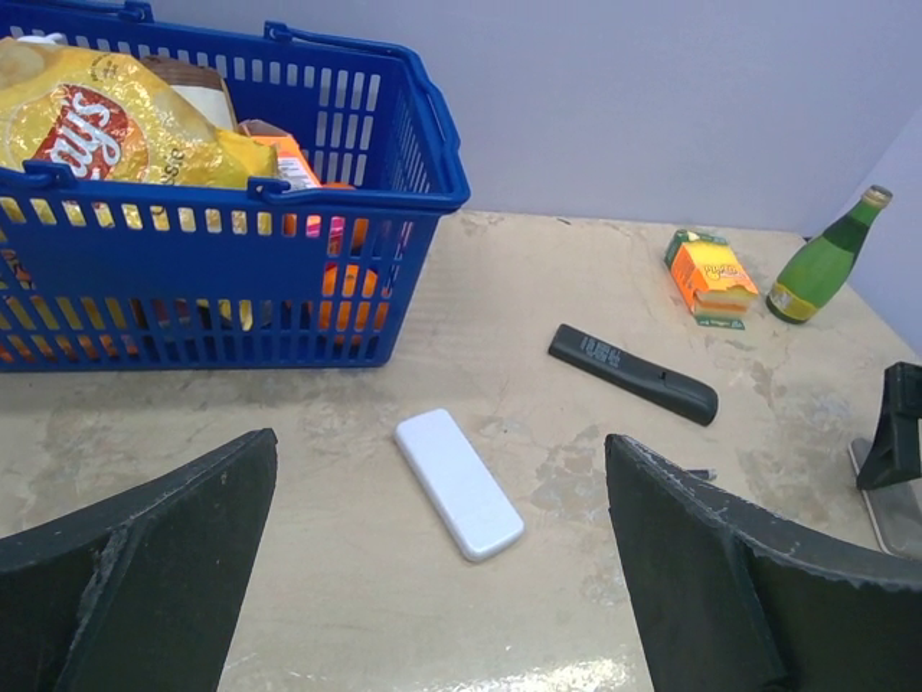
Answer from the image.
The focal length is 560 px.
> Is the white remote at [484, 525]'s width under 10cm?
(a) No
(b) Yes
b
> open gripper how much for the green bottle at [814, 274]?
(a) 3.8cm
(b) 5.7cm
b
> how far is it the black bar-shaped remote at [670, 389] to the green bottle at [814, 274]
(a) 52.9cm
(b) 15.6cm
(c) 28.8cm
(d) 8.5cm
c
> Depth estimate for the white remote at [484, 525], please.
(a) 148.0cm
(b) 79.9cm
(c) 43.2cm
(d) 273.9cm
c
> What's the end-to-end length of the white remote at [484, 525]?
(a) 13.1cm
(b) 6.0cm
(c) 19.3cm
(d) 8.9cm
a
